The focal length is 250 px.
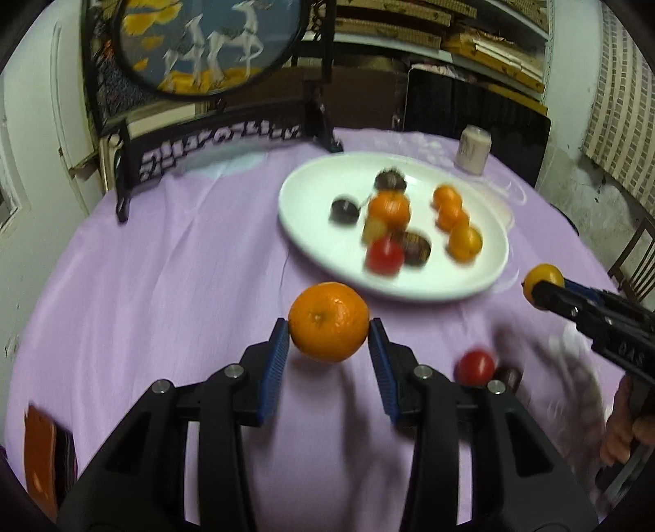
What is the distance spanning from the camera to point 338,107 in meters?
0.96

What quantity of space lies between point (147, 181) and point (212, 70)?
208 millimetres

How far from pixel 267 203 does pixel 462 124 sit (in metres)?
1.11

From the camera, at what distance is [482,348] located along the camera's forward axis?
170mm

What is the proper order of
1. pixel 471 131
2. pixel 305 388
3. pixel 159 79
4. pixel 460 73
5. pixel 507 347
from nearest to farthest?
pixel 305 388 < pixel 507 347 < pixel 159 79 < pixel 471 131 < pixel 460 73

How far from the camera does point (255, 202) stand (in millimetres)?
302

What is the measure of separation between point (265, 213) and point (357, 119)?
93.7 cm

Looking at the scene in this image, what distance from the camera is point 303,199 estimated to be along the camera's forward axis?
0.891 ft

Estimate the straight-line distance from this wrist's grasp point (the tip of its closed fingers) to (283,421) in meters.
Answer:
0.07

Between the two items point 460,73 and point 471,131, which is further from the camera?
point 460,73

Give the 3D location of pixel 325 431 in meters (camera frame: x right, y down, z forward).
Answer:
(-0.001, 0.105, 0.128)

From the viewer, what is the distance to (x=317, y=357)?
11.3 cm

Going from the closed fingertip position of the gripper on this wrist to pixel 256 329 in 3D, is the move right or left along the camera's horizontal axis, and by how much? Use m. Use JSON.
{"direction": "left", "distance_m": 0.052}

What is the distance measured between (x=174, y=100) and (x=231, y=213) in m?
0.21

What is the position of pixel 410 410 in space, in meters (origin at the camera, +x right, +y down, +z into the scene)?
(0.024, 0.044, 0.061)

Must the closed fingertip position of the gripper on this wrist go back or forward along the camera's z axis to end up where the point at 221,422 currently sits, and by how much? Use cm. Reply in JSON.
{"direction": "back", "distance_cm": 7.8}

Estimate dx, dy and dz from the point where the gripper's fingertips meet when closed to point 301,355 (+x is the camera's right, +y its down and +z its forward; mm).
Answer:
(-18, 32, 35)

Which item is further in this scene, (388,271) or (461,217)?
(461,217)

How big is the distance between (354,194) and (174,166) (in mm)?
298

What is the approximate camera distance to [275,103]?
1.189 ft

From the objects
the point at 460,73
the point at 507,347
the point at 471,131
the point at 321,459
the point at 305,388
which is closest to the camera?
the point at 321,459

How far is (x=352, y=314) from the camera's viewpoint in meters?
0.11

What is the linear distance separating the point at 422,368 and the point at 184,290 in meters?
0.20

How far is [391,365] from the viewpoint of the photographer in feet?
0.27

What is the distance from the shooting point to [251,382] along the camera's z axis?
0.242 ft

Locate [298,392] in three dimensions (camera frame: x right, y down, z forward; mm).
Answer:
(-19, 86, 146)

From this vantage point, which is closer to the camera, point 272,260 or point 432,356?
point 432,356
